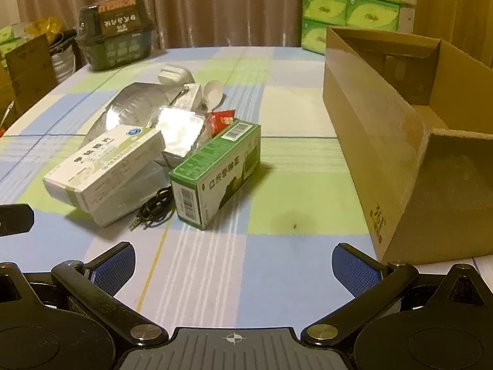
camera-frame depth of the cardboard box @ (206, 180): 0.252 meters.
